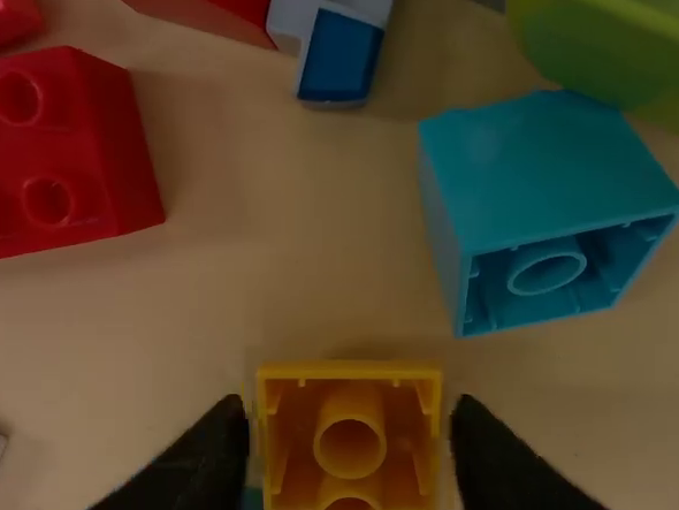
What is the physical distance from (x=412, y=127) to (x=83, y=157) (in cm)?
6.2

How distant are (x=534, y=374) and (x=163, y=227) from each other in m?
0.090

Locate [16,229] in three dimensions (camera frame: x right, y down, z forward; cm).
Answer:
(-5.9, -0.5, 8.2)

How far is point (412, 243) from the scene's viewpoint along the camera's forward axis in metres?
0.097

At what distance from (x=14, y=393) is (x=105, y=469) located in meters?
0.028

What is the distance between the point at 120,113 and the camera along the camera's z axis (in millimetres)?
87

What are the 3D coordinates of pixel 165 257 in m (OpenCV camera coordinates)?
(-0.039, 0.001, 0.100)

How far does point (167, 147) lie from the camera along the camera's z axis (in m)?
0.095

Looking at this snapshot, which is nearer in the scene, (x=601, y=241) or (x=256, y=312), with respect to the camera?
(x=601, y=241)

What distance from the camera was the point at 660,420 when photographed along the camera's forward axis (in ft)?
0.337

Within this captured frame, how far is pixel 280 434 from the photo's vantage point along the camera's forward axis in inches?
3.48

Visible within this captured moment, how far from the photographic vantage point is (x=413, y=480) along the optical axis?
3.47 inches

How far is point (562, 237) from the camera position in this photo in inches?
2.86

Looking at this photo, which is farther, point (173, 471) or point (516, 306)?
point (516, 306)

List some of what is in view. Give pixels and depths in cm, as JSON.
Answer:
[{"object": "red block", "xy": [77, 150], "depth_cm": 7.8}, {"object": "cyan block", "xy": [549, 167], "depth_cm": 6.9}, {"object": "yellow block", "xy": [350, 372], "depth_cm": 8.0}]

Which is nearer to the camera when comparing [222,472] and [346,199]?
[222,472]

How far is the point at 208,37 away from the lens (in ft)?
0.298

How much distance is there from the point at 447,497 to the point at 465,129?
3.45 inches
